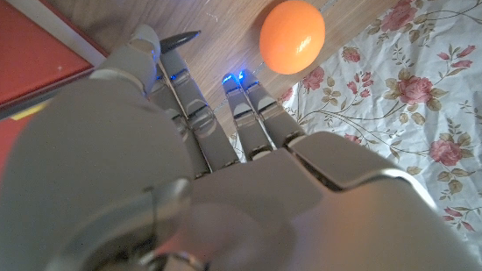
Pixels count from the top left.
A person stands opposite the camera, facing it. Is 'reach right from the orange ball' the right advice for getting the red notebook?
Yes.
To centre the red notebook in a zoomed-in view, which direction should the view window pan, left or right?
Left.
